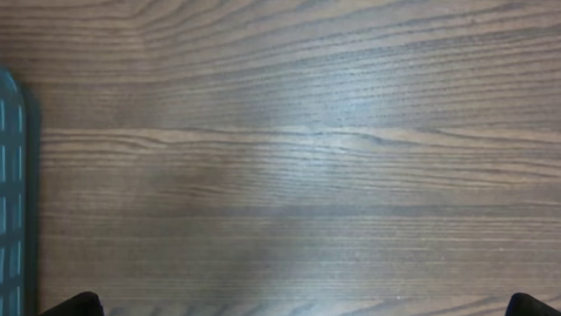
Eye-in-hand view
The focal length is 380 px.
what's the gap in depth from point (15, 219) to point (173, 201)
In cm, please. No need to be exact.
about 6 centimeters
how far apart point (97, 242) and point (15, 219)
In cm, please. No need to be exact.
about 7 centimeters
So how far away from us is point (320, 155) in this picture? In cm, please. No need to be exact.
about 35 centimeters
